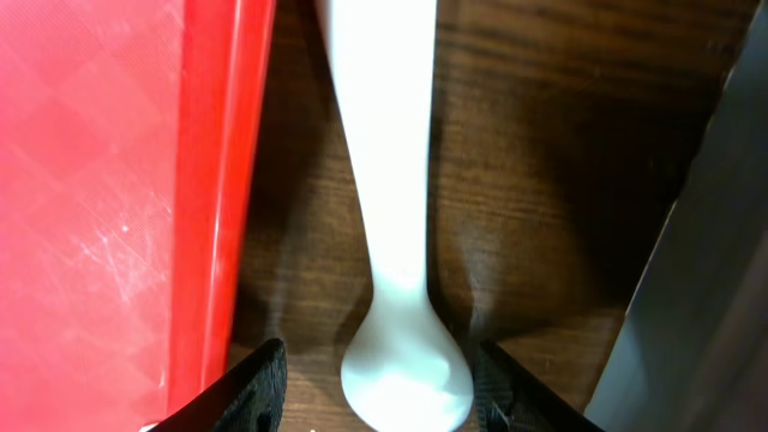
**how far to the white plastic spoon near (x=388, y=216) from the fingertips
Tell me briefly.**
Roughly 3.7 centimeters.

